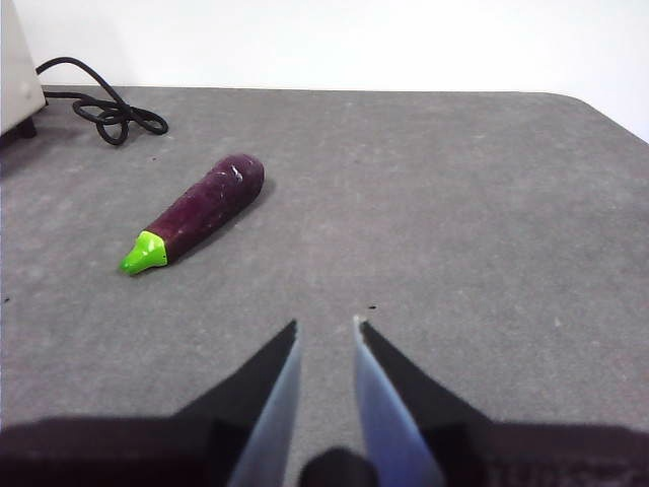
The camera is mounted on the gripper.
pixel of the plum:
not in frame
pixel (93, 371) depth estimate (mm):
261
